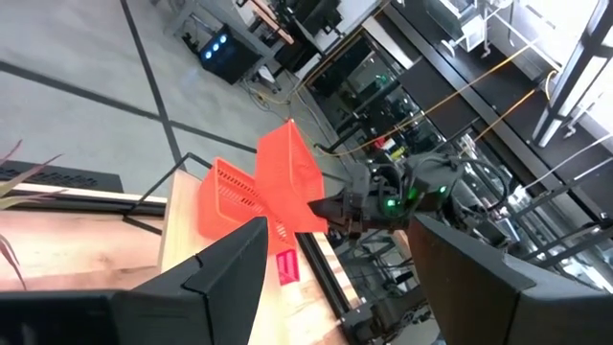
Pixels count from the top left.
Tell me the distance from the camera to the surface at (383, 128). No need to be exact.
Approximately 4.5 m.
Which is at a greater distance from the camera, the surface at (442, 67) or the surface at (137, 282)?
Probably the surface at (442, 67).
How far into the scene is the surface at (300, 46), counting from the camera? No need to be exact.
Depth: 4.4 m.
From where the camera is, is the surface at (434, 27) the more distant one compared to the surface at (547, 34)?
Yes.
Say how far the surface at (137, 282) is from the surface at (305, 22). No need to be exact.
Close to 4.3 m.
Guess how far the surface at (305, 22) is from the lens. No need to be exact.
Around 4.1 m.
